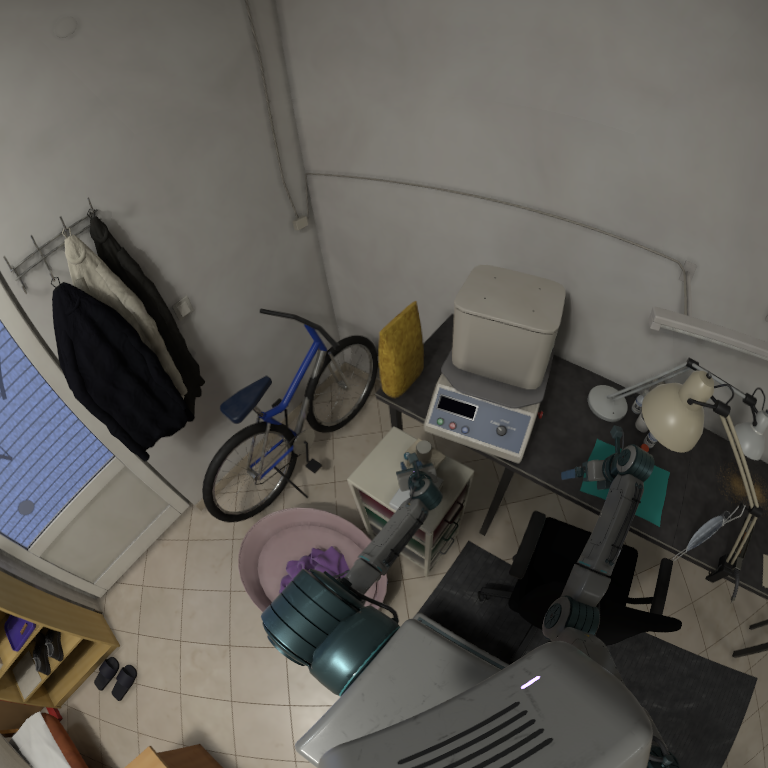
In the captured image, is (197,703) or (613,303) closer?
(613,303)

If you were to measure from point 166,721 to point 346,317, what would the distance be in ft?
8.003

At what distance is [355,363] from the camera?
2.382 meters

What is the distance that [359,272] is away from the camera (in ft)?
5.813

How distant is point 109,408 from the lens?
3.359 ft

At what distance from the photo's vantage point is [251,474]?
5.418ft

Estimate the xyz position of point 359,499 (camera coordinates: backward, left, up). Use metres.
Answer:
(-1.330, 0.091, -0.430)

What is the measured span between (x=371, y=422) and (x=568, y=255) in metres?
1.466

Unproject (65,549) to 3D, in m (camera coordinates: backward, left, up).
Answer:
(-1.209, 1.568, -0.815)

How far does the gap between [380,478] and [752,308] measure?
133.6 cm

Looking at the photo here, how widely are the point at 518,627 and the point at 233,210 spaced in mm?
2177

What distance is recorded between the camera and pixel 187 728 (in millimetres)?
1020

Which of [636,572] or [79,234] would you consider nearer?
[79,234]

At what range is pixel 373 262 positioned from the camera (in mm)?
1664

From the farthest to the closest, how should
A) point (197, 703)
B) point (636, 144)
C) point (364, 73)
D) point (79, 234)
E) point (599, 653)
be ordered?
point (197, 703)
point (364, 73)
point (79, 234)
point (636, 144)
point (599, 653)

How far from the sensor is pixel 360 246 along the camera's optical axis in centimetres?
164.3

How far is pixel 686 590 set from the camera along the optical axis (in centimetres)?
123.6

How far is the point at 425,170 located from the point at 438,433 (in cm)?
92.0

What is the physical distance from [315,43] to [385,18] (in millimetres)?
347

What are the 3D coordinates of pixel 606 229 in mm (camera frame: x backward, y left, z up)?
(-909, -672, 466)

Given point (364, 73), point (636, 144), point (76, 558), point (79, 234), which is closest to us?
point (636, 144)

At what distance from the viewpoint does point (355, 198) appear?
1.457 meters

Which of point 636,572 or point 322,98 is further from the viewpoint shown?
point 636,572
